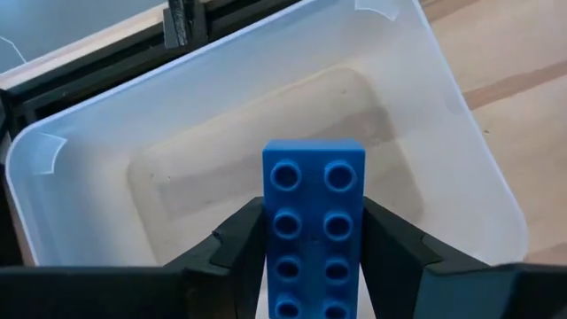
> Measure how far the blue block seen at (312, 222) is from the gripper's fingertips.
18mm
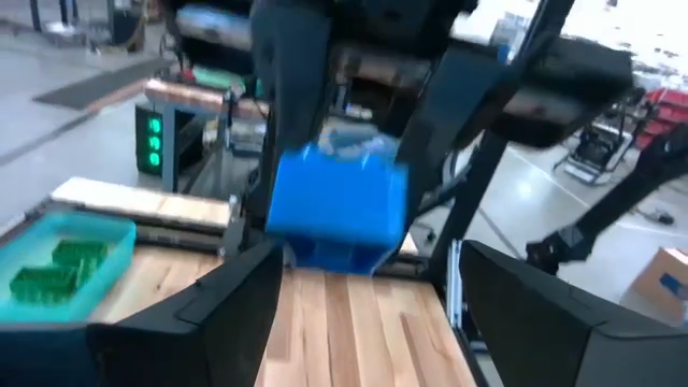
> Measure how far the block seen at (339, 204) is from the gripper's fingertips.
28mm
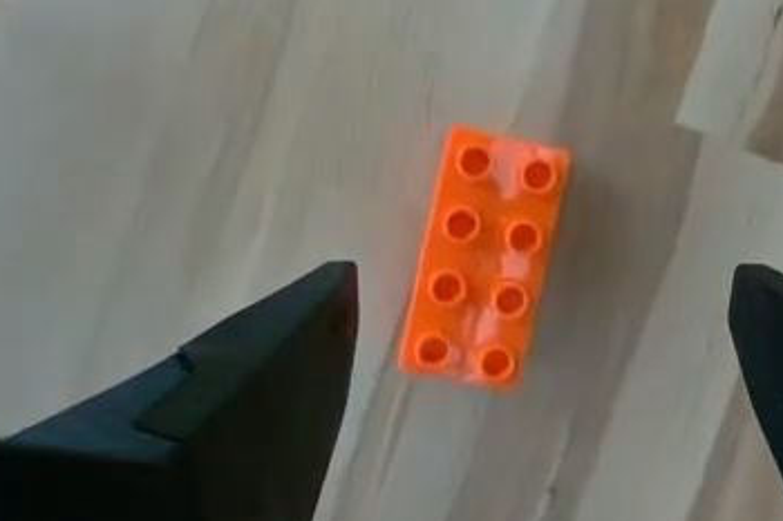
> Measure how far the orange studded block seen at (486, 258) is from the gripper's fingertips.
75mm
